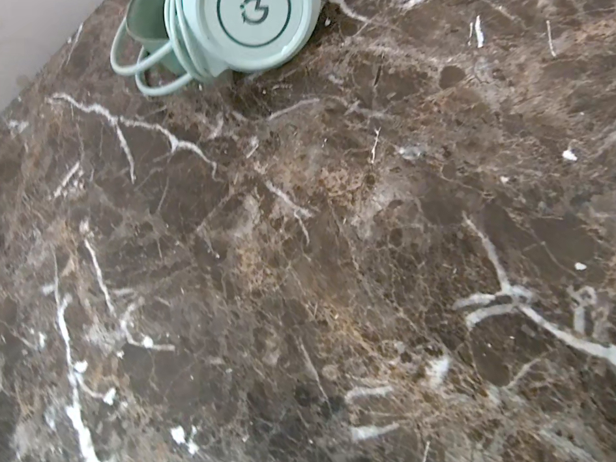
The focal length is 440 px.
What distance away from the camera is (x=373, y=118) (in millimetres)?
291

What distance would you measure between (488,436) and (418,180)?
5.06 inches

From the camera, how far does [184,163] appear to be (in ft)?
1.14

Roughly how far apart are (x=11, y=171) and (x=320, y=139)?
36.7 cm

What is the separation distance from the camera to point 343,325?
9.35 inches

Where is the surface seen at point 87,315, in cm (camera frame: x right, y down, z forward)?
(-16.6, 5.9, 31.8)

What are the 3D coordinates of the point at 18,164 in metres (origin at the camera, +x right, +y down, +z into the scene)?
(-0.316, -0.068, 0.458)

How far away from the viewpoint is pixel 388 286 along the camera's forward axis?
23.7 cm

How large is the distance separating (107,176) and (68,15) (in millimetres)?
352

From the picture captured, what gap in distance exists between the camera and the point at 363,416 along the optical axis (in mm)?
214

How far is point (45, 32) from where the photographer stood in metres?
0.58

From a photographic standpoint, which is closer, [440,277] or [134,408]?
[440,277]

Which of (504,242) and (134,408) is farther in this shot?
(134,408)

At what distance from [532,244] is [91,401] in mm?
277

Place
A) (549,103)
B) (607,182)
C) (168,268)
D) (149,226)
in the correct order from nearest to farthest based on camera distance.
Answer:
(607,182) < (549,103) < (168,268) < (149,226)

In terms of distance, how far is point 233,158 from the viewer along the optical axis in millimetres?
327

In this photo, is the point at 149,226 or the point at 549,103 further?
the point at 149,226

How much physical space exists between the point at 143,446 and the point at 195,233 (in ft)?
0.43

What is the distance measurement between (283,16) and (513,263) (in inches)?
8.59

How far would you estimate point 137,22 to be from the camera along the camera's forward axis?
1.301 feet

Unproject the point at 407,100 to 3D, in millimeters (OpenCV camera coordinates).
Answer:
(62, -79, 287)

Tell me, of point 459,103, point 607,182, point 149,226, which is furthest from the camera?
point 149,226

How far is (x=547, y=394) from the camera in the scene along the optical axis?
0.19 metres
